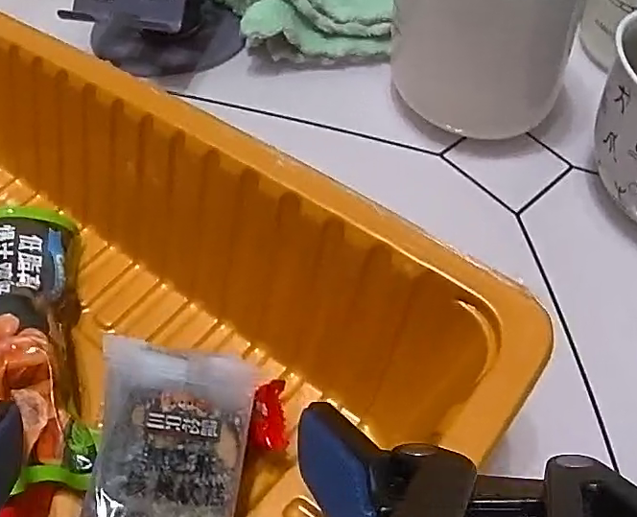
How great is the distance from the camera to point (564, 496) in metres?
0.085

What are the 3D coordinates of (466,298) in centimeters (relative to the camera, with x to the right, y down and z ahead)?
(4.0, 1.1, 18.9)

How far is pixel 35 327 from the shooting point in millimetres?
208

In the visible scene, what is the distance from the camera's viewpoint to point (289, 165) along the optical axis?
212 mm

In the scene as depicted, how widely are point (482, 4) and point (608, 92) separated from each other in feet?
0.209

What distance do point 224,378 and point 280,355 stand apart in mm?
51

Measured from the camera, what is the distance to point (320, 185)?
20.7 centimetres

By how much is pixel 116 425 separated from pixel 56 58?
0.142 meters

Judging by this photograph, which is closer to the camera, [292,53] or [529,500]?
[529,500]

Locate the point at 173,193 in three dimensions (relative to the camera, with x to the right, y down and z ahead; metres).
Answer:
(-0.049, -0.022, 0.240)

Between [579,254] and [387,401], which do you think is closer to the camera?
[387,401]

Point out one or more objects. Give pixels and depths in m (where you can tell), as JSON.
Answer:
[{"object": "clear snack pouch", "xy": [163, 464]}, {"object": "dark cone-shaped packet", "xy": [18, 311], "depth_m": 0.210}]

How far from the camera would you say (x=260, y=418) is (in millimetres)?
214

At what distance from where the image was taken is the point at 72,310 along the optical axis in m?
0.248

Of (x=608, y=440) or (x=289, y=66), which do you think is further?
(x=289, y=66)

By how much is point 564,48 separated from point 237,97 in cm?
15.4

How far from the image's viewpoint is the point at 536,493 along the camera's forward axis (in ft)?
0.295

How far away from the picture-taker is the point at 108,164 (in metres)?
0.253
